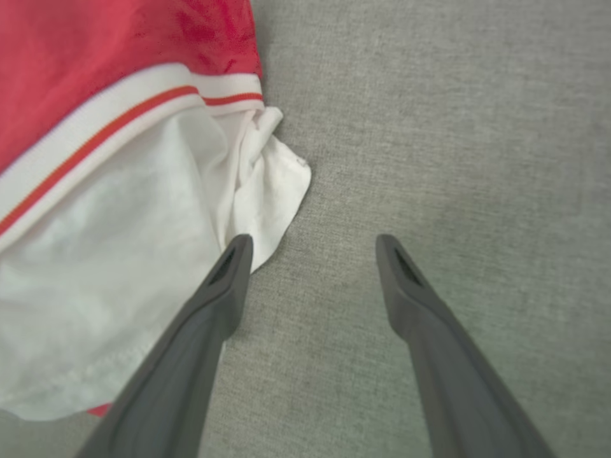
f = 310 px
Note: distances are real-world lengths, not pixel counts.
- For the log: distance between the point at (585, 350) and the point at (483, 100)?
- about 0.107 m
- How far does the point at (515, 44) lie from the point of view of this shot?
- about 0.130 m
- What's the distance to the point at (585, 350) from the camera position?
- about 0.111 m
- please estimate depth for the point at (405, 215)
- about 0.131 m
